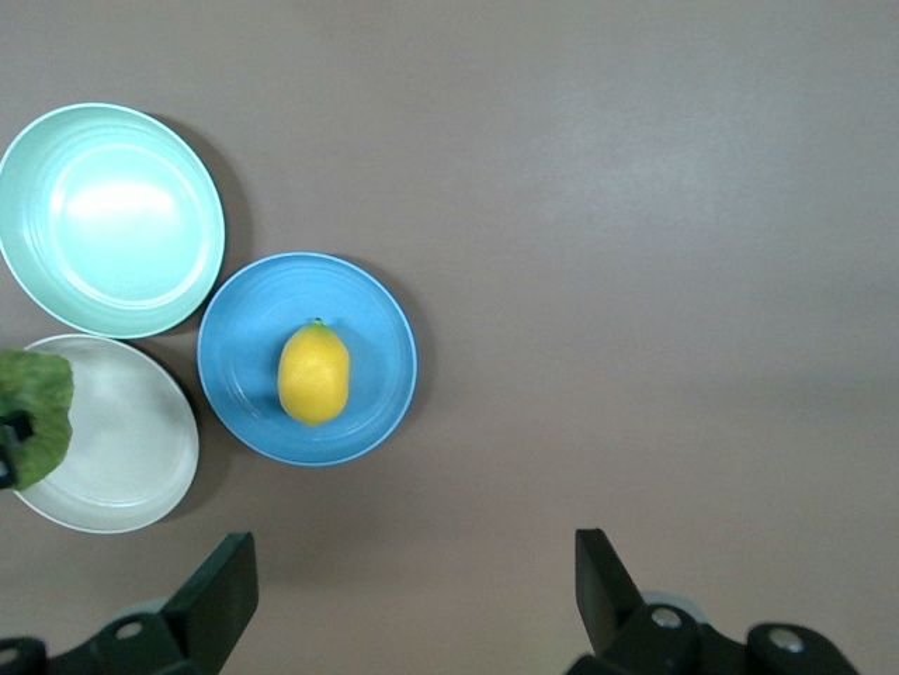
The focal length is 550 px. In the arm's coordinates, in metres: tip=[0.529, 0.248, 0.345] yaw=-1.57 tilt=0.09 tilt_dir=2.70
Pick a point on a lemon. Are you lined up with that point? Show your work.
Lemon: at (313, 366)
Where the gripper would land: (451, 331)
Gap right in the picture ≈ -0.112 m
Gap up in the picture ≈ -0.017 m
Picture right, in the arm's axes = (cos(yaw), sin(yaw)) = (cos(-1.57), sin(-1.57)) = (0.001, -1.000)
Picture up, in the arm's axes = (-sin(yaw), cos(yaw)) = (1.000, 0.001)
Move = gap right × picture right + gap up × picture up = -0.112 × (0.001, -1.000) + (-0.017) × (1.000, 0.001) = (-0.017, 0.112) m
Target = tip + move = (0.529, 0.248) + (-0.017, 0.112) = (0.512, 0.360) m
Length of the move = √((-0.017)² + 0.112²) = 0.113 m
Lined up (within 0.02 m)? 0.113 ≥ 0.02, so no
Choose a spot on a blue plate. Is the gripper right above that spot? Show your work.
Blue plate: at (283, 291)
Where the gripper would land: (451, 331)
Gap right in the picture ≈ -0.152 m
Gap up in the picture ≈ 0.039 m
Picture right, in the arm's axes = (cos(yaw), sin(yaw)) = (cos(-1.57), sin(-1.57)) = (0.001, -1.000)
Picture up, in the arm's axes = (-sin(yaw), cos(yaw)) = (1.000, 0.001)
Move = gap right × picture right + gap up × picture up = -0.152 × (0.001, -1.000) + 0.039 × (1.000, 0.001) = (0.039, 0.152) m
Target = tip + move = (0.529, 0.248) + (0.039, 0.152) = (0.568, 0.400) m
Length of the move = √(0.039² + 0.152²) = 0.157 m
Lined up (within 0.02 m)? 0.157 ≥ 0.02, so no
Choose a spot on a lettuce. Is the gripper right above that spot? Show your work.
Lettuce: at (35, 378)
Where the gripper would land: (451, 331)
Gap right in the picture ≈ -0.296 m
Gap up in the picture ≈ -0.011 m
Picture right, in the arm's axes = (cos(yaw), sin(yaw)) = (cos(-1.57), sin(-1.57)) = (0.001, -1.000)
Picture up, in the arm's axes = (-sin(yaw), cos(yaw)) = (1.000, 0.001)
Move = gap right × picture right + gap up × picture up = -0.296 × (0.001, -1.000) + (-0.011) × (1.000, 0.001) = (-0.011, 0.296) m
Target = tip + move = (0.529, 0.248) + (-0.011, 0.296) = (0.518, 0.544) m
Length of the move = √((-0.011)² + 0.296²) = 0.296 m
Lined up (within 0.02 m)? 0.296 ≥ 0.02, so no
